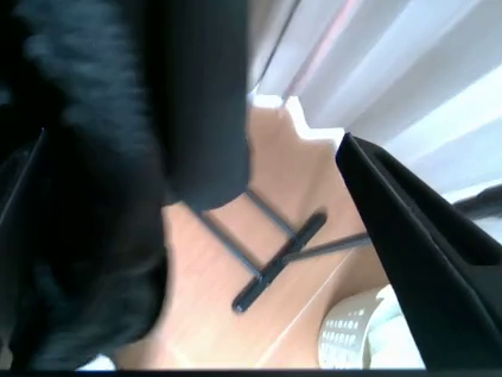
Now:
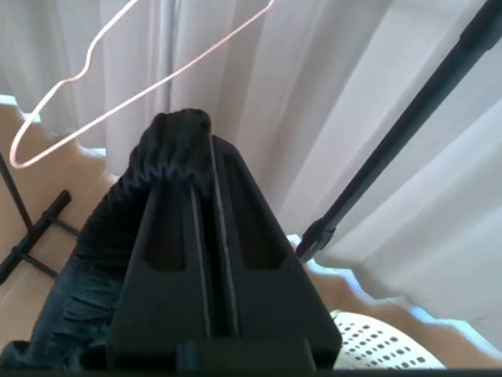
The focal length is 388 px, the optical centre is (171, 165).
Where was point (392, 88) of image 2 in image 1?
out of view
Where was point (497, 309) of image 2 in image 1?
out of view
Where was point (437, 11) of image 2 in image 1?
out of view
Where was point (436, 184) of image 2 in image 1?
out of view
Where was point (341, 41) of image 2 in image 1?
out of view
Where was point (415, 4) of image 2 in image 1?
out of view
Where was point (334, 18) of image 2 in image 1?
out of view
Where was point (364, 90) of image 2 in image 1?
out of view
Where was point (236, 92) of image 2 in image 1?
out of view
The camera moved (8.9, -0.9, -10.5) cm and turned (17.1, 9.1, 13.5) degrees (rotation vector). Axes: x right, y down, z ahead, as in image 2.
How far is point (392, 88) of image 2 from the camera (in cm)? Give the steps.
Same point in image 1: out of view, so can't triangulate
Estimated depth: about 80.8 cm
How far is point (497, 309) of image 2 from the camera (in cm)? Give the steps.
Same point in image 1: out of view, so can't triangulate
Estimated depth: about 113.7 cm
